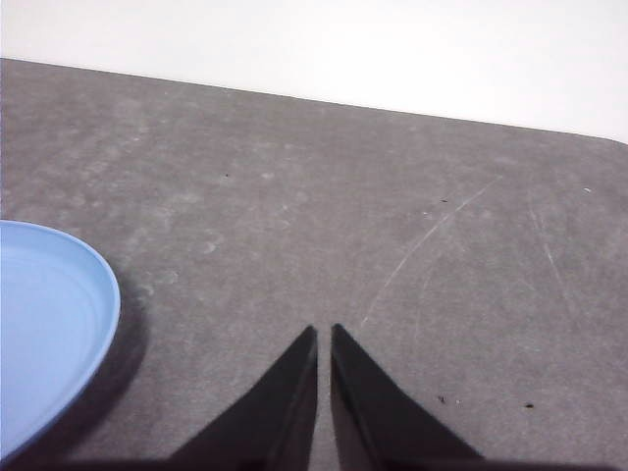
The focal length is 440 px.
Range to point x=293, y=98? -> Its depth is about 67.9 cm.
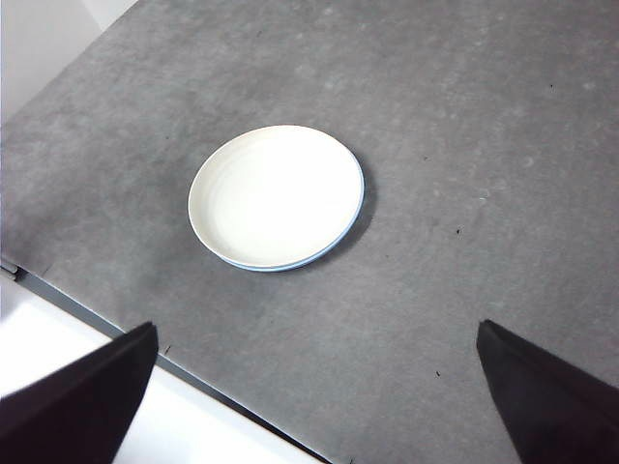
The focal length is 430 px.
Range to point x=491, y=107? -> Its depth is about 53.8 cm.
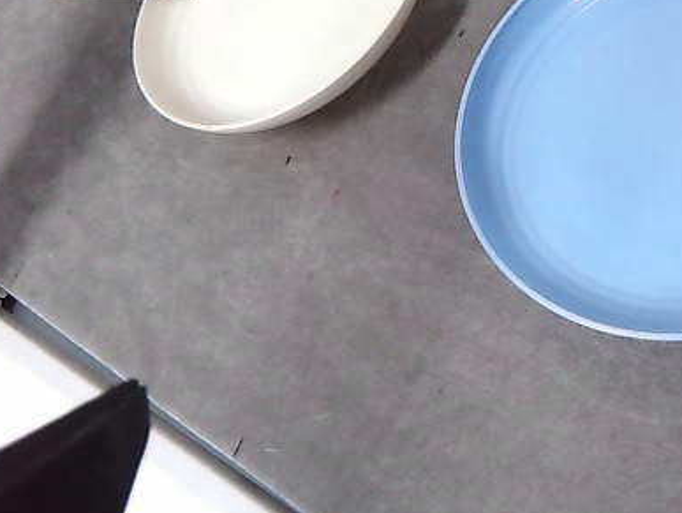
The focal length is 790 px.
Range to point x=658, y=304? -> Its depth is about 32.0 cm.
